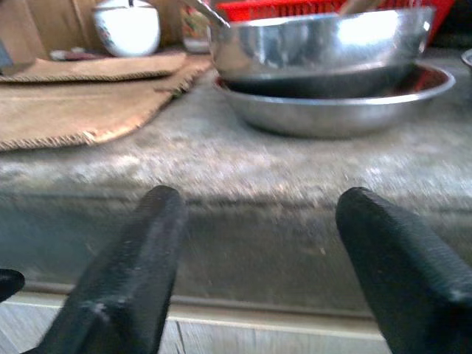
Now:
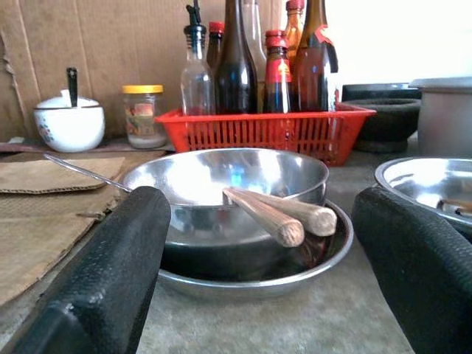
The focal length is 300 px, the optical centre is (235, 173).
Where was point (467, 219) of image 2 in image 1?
out of view
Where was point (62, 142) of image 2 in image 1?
[121, 47]
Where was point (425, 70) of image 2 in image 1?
out of view
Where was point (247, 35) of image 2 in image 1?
out of view
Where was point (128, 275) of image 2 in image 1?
on the gripper
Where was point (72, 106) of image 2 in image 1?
[129, 6]
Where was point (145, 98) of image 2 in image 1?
out of view
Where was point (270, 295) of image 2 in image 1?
[366, 125]
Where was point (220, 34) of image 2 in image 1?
out of view
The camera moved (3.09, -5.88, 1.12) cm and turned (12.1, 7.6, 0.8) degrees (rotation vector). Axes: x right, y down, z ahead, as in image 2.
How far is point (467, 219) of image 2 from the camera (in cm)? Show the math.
Same point in image 1: out of view, so can't triangulate
Estimated depth ≈ 17.4 cm
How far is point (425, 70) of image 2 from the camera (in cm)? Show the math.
Same point in image 1: out of view, so can't triangulate
Estimated depth ≈ 62.6 cm
